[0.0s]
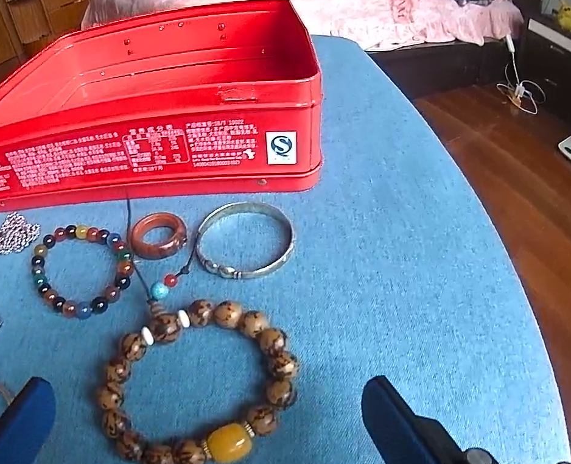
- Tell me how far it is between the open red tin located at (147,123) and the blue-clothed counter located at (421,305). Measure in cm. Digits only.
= 15.9
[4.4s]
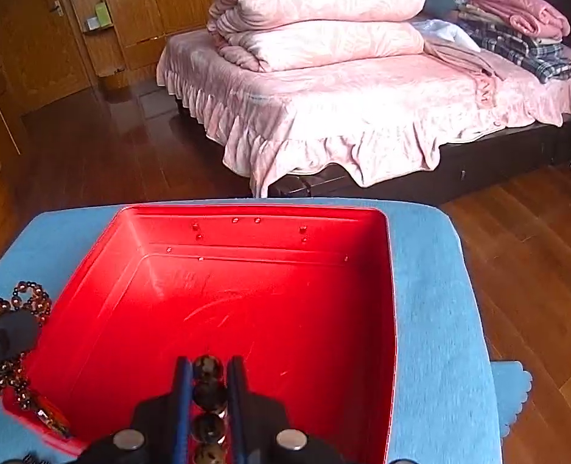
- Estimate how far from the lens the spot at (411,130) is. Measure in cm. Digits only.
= 99.0
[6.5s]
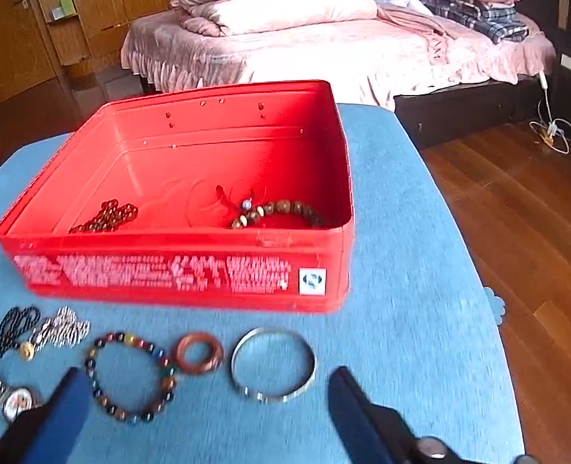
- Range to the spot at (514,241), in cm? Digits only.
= 100.9
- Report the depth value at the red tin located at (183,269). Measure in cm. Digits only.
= 21.2
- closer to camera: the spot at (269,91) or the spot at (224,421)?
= spot at (224,421)
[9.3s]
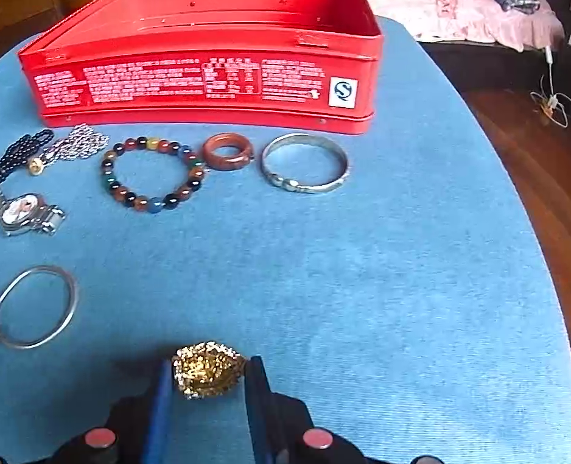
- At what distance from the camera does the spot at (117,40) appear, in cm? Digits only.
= 19.0
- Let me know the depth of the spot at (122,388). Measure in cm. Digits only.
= 12.3
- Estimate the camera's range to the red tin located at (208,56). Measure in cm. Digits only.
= 20.1
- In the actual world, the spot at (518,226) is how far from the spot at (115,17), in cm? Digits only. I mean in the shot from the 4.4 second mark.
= 317.3
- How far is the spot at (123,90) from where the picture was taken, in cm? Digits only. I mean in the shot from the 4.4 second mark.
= 298.7
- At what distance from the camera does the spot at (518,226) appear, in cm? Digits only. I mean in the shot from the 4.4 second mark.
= 116.8
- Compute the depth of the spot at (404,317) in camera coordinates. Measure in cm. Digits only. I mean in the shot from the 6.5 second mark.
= 22.6
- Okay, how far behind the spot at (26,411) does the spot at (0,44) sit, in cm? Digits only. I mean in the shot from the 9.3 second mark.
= 210.5
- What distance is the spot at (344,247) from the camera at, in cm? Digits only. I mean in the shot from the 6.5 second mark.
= 19.8
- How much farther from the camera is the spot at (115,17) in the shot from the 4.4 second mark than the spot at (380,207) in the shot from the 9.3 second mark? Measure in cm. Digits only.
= 238.2
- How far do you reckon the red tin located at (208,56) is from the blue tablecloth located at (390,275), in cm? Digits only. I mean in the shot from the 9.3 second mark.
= 15.6
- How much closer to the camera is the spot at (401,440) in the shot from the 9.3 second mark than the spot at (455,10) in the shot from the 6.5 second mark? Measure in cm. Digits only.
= 121.5
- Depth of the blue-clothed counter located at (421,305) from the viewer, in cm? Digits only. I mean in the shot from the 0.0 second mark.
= 16.1
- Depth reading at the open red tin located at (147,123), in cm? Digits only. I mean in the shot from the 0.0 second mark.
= 17.7
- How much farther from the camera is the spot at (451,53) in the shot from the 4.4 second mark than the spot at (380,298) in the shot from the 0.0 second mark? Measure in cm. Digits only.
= 97.2
